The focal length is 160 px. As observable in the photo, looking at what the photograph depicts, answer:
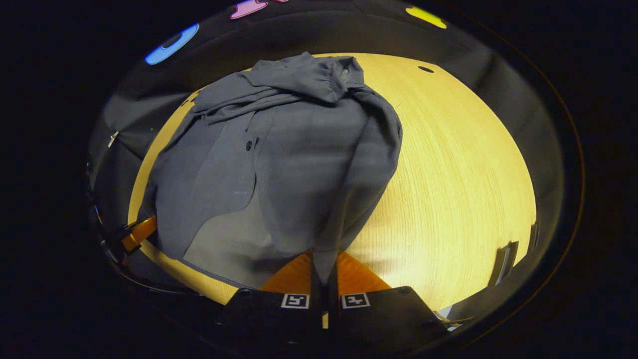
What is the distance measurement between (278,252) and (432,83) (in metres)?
0.496

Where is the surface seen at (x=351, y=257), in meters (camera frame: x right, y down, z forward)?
(0.027, 0.072, 0.124)

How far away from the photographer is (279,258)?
0.459 feet

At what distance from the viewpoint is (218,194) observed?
17.9 cm

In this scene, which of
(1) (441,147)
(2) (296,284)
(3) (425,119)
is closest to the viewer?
(2) (296,284)

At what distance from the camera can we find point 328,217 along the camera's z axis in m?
0.151

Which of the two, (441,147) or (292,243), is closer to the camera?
(292,243)

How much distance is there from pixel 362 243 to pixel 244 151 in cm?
19.3

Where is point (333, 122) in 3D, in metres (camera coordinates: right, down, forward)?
(0.019, -0.095, 0.204)

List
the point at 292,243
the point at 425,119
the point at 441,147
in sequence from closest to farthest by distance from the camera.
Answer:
the point at 292,243 < the point at 441,147 < the point at 425,119

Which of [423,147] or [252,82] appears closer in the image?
[423,147]

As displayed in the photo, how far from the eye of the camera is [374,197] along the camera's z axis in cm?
15.0

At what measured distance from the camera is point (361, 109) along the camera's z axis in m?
0.208

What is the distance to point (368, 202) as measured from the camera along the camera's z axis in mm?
149

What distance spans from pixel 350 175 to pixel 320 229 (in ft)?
0.222

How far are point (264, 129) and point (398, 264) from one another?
256 mm

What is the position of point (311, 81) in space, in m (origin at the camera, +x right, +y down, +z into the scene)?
(-0.013, -0.180, 0.201)

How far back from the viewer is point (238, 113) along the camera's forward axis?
239 millimetres

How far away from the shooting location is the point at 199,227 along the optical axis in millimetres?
163

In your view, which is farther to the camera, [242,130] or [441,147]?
[242,130]

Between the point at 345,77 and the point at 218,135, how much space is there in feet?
0.836

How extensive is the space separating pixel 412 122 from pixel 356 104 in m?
0.091

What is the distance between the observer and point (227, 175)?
0.188m
